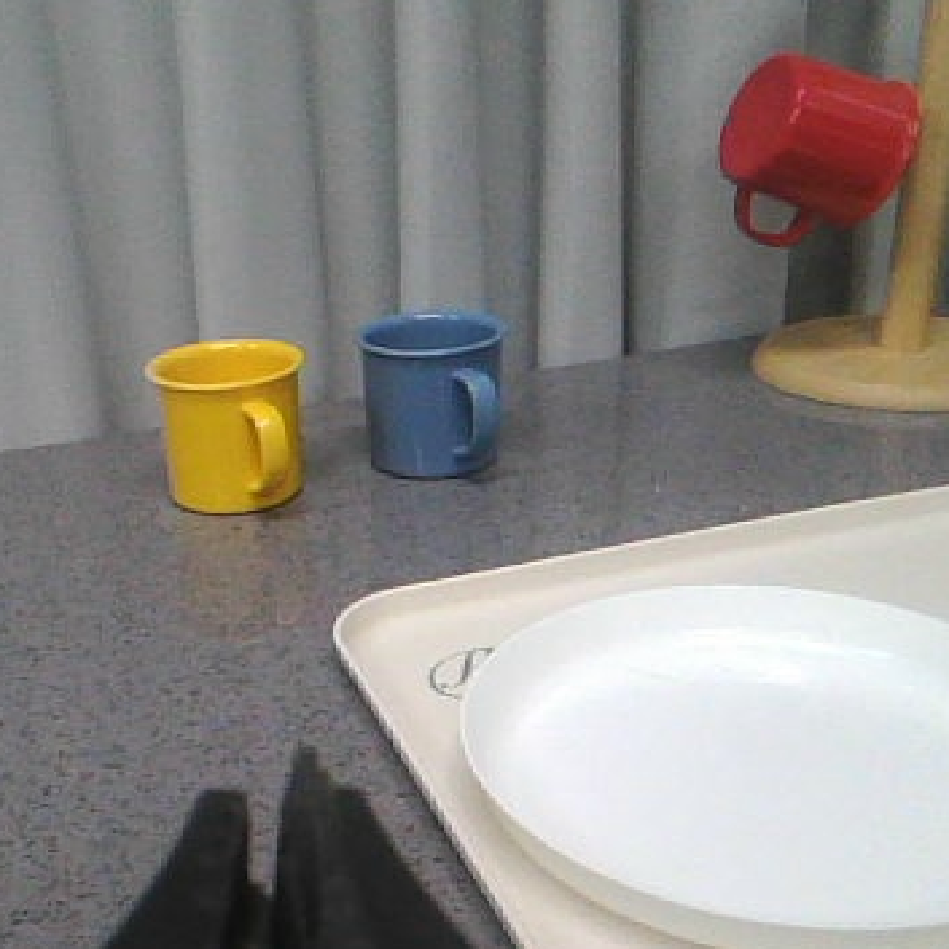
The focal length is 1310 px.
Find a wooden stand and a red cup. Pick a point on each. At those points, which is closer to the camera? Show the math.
Wooden stand: pixel (904, 358), depth ≈ 73.3 cm
Red cup: pixel (818, 133), depth ≈ 65.0 cm
Depths: 65.0 < 73.3
Answer: red cup
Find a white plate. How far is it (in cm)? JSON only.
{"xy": [797, 775], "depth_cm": 40.5}
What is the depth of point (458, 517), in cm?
61.8
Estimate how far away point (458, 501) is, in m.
0.64
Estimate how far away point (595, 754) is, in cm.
42.2
